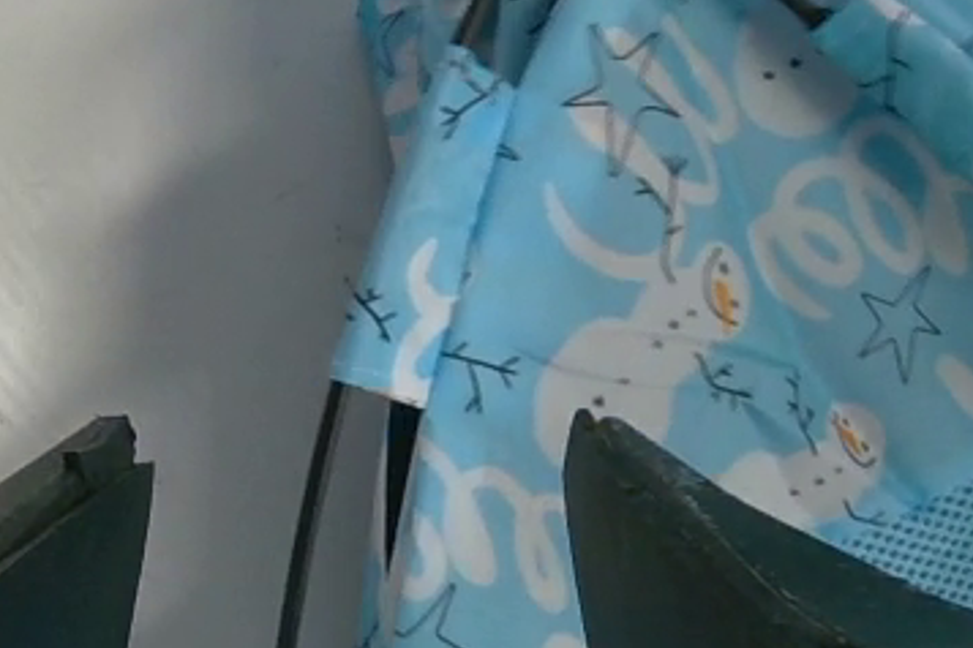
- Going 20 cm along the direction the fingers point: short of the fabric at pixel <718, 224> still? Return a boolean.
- false
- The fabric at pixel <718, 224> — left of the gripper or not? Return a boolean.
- false
